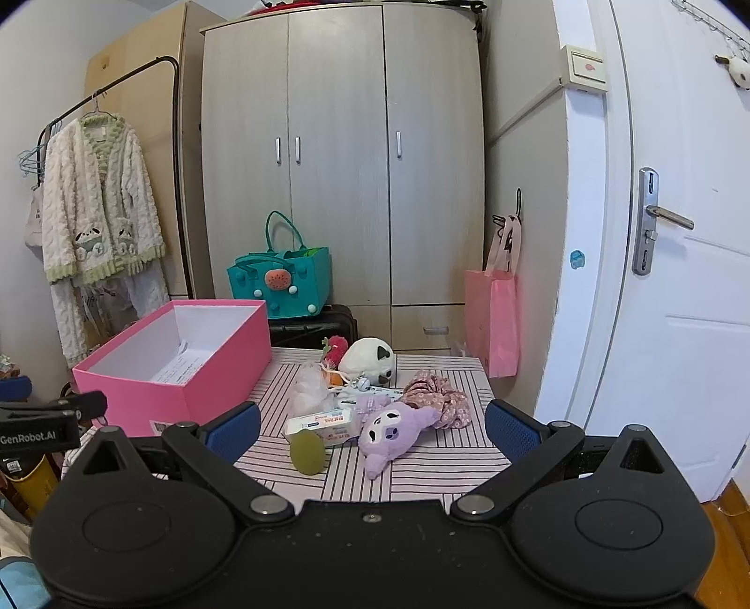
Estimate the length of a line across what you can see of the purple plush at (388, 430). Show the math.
True size ≈ 6.0 cm
Endpoints: (371, 413), (408, 450)
Size in the image = √((408 − 371)² + (450 − 413)²) = 52 px
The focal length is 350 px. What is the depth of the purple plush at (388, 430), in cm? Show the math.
Distance from the camera = focal length × true size / size in the image = 350 × 6.0 / 52 = 40.4 cm
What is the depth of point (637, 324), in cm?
59.9
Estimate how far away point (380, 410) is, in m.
0.401
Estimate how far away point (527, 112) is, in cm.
69.9
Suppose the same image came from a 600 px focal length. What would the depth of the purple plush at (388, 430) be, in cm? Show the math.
Distance from the camera = focal length × true size / size in the image = 600 × 6.0 / 52 = 69.2 cm
